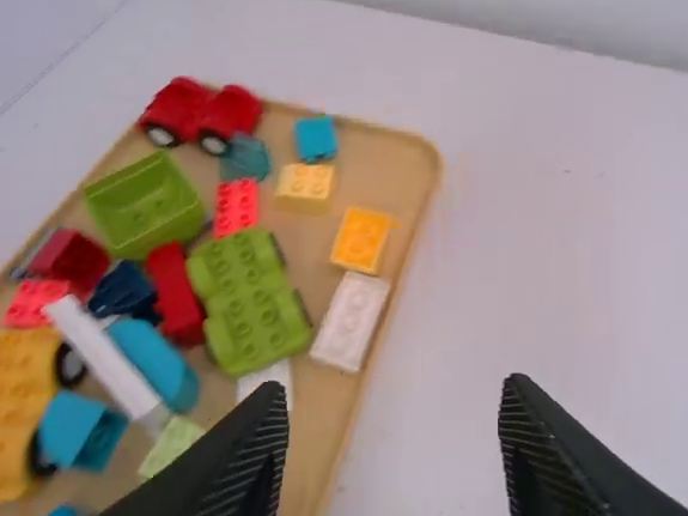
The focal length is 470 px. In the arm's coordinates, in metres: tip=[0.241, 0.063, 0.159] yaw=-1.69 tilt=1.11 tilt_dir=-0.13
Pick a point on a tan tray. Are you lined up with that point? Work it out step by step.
Tan tray: pixel (420, 170)
Spot straight below the gripper: below the picture
Error right in the picture ~ 0.024 m
Error up in the picture ~ 0.248 m
Picture right, in the arm's axes = (cos(yaw), sin(yaw)) = (cos(-1.69), sin(-1.69)) = (-0.119, -0.993)
Picture up, in the arm's axes = (-sin(yaw), cos(yaw)) = (0.993, -0.119)
Move = error right * picture right + error up * picture up = 0.024 * (-0.119, -0.993) + 0.248 * (0.993, -0.119) = (0.243, -0.053) m
New position = tip + move = (0.241, 0.063) + (0.243, -0.053) = (0.484, 0.010) m
Length of the move = sqrt(0.243**2 + (-0.053)**2) = 0.249 m
Lined up (within 0.02 m)? 0.249 >= 0.02, so no
